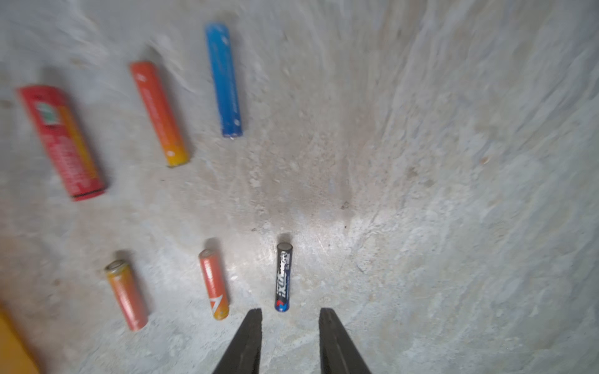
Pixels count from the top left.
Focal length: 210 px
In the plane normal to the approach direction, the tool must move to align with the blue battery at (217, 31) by 3.2 cm to the left and 10.7 cm up.
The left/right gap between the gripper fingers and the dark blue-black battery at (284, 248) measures 0.5 cm to the left.
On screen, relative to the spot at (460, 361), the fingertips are higher.
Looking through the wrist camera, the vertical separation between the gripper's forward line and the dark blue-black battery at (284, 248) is 0.5 cm up.
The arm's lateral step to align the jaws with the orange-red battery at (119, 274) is 10.0 cm to the left.
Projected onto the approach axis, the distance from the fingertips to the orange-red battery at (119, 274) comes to 2.8 cm.
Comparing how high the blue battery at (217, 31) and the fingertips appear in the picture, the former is higher.
